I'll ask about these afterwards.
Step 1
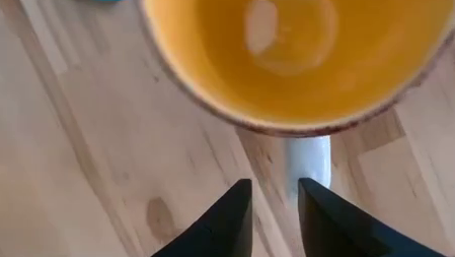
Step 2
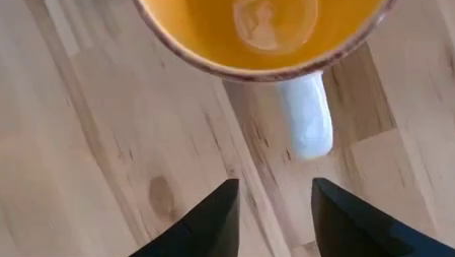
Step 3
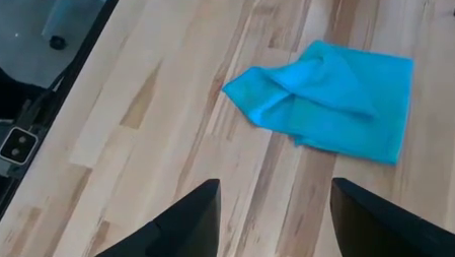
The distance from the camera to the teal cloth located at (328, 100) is 41.4 cm.
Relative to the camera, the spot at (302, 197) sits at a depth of 39.3 cm.
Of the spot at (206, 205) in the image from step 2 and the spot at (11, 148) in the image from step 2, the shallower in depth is the spot at (206, 205) in the image from step 2.
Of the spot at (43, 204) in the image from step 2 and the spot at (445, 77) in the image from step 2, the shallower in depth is the spot at (445, 77) in the image from step 2.
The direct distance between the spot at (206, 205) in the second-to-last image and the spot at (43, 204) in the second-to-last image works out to 19.4 cm.
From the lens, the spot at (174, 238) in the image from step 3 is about 6.7 cm away.
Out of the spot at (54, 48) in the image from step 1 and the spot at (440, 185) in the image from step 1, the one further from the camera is the spot at (54, 48) in the image from step 1.
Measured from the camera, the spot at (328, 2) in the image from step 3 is 49.6 cm away.
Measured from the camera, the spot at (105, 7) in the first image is 19.9 cm away.
